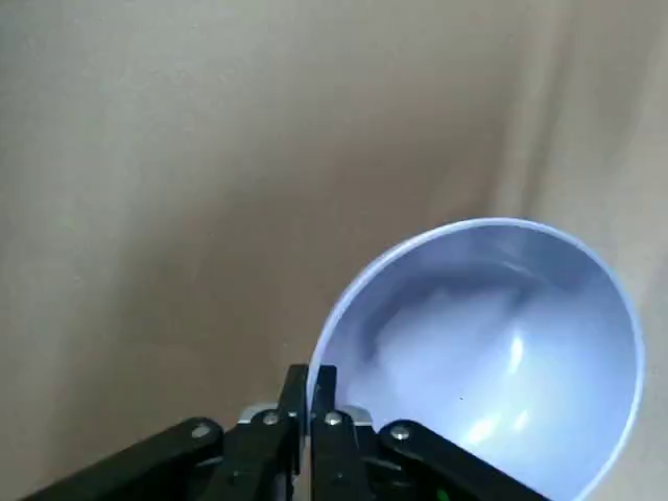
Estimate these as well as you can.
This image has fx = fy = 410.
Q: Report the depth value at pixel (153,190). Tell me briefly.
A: 7.0 in, roughly.
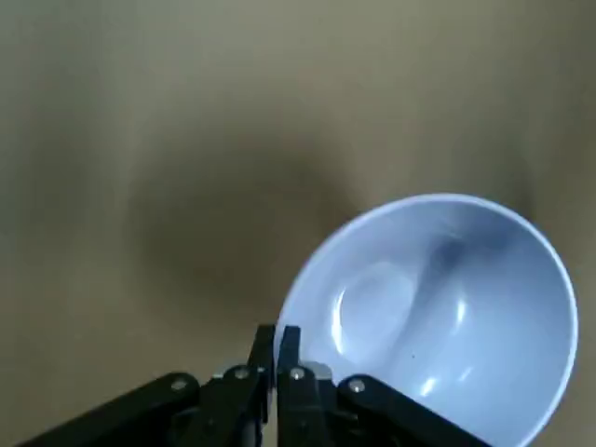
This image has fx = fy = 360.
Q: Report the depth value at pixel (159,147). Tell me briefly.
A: 8.5 in, roughly.
